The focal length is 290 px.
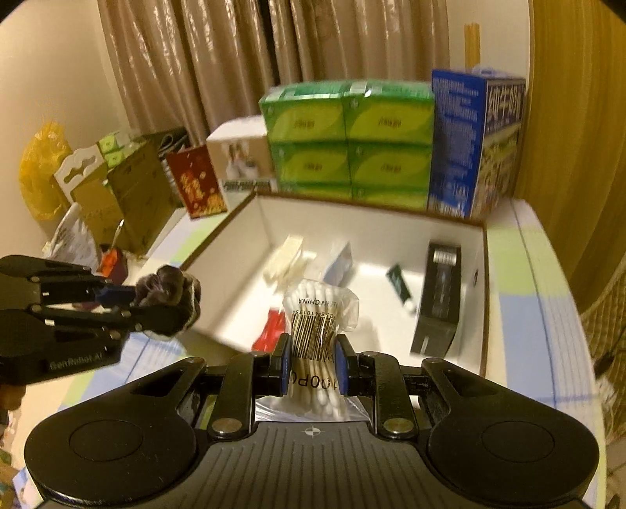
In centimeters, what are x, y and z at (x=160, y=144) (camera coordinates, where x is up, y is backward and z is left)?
(65.5, -127.0, 78.2)

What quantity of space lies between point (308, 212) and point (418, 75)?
1.12 metres

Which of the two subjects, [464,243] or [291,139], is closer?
[464,243]

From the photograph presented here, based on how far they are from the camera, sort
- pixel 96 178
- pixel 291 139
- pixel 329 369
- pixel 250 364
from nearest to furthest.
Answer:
1. pixel 250 364
2. pixel 329 369
3. pixel 291 139
4. pixel 96 178

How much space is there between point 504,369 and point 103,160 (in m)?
1.71

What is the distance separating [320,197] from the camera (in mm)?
404

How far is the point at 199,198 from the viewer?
0.58 m

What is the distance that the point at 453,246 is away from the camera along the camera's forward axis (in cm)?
34.5

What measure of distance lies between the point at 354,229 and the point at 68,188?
1.37 meters

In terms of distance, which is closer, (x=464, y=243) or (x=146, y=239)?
(x=464, y=243)

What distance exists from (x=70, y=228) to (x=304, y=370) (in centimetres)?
119.9

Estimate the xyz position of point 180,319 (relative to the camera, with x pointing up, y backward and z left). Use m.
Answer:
(-0.036, -0.198, 0.097)

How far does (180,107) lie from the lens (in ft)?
4.30

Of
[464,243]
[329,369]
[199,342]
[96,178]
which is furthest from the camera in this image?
[96,178]

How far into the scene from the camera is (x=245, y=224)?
44.0cm

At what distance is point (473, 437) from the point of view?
1.90 inches

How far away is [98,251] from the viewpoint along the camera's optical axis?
97.7 cm

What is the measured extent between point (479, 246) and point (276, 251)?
1.076ft

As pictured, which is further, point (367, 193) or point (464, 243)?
point (367, 193)

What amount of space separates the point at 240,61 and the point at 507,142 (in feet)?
4.17

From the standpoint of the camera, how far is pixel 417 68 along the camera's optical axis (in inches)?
40.15

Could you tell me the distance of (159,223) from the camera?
1255mm

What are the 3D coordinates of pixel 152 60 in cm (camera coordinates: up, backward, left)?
(121.4, -116.6, 91.9)
